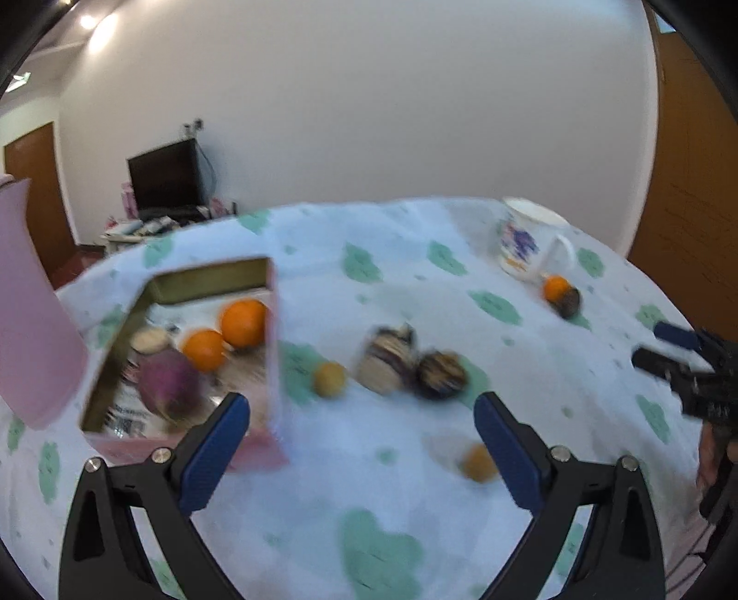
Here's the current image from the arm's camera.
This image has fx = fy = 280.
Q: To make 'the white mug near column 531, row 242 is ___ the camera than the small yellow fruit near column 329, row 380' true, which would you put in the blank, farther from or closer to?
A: farther from
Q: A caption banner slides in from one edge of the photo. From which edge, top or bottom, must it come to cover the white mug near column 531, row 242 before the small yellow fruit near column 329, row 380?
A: top
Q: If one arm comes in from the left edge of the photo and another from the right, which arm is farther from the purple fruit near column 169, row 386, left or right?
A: right
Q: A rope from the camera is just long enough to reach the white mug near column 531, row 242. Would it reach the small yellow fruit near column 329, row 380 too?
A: yes
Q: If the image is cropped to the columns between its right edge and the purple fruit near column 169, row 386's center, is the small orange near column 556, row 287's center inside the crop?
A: yes
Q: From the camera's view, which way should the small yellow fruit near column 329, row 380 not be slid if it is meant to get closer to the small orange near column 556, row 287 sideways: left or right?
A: left
